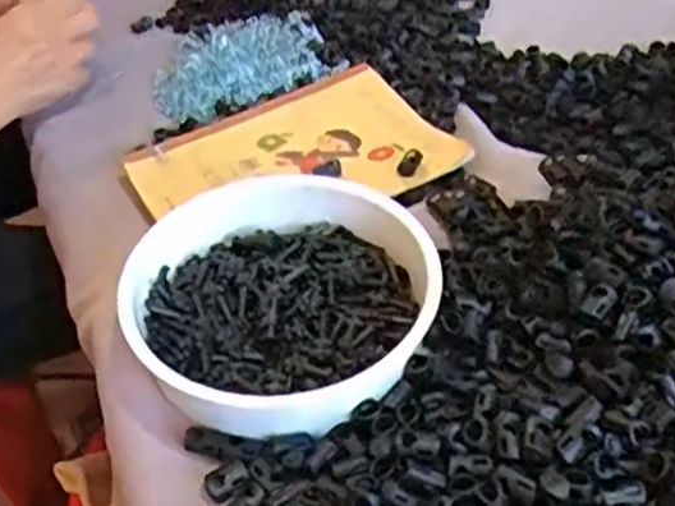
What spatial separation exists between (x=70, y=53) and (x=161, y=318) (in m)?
0.32

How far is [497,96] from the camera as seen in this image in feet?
2.06

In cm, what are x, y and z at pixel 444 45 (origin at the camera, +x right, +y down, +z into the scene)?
(8.6, -16.8, 67.7)

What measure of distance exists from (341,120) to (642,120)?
0.21 metres

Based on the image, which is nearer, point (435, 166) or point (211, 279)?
point (211, 279)

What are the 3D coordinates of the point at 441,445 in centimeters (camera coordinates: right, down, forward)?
(4.6, 8.6, 37.2)

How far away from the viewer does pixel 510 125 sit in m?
0.60

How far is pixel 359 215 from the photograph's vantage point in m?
0.49

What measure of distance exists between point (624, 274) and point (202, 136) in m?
0.32

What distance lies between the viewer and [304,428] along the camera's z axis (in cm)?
39.5

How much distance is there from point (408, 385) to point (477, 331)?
4.5 centimetres

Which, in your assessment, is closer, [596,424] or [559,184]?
[596,424]

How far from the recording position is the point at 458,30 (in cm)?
70.1

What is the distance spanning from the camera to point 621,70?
24.71 inches

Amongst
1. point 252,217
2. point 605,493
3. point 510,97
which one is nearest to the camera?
point 605,493

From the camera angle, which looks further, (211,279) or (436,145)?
(436,145)

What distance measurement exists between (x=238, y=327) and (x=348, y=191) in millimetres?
108

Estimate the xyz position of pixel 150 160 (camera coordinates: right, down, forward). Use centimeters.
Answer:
(-13.4, -6.6, 58.7)

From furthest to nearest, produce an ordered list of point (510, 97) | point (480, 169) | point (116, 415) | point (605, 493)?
point (510, 97)
point (480, 169)
point (116, 415)
point (605, 493)

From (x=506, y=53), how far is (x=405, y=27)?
3.40 inches

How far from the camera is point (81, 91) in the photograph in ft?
2.20

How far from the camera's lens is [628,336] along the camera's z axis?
397mm

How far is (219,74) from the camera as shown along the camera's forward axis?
0.65m
